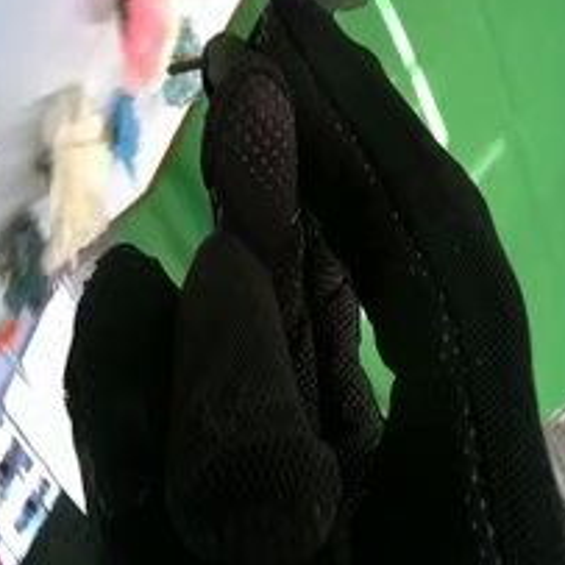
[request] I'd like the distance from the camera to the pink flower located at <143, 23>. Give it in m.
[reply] about 0.200 m
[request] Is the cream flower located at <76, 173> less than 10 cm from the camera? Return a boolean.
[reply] false
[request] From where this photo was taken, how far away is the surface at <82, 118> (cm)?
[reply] about 21.8 cm
